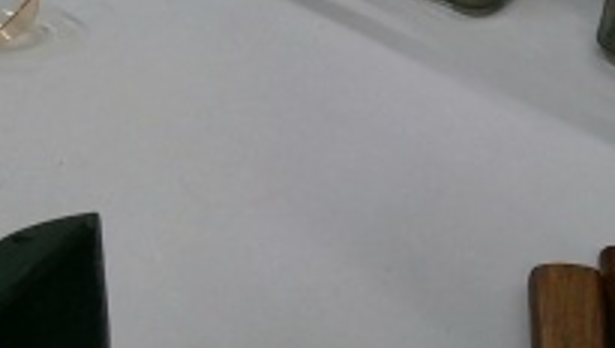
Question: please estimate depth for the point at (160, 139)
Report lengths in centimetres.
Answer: I'd estimate 21.1 centimetres.

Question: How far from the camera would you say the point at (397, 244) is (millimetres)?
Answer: Maybe 168 millimetres.

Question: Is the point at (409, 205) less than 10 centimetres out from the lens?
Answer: No.

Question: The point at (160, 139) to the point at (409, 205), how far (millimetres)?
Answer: About 84 millimetres.

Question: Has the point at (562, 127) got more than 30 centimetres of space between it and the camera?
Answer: No.

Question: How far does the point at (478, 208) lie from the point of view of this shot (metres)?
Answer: 0.172 metres or so.

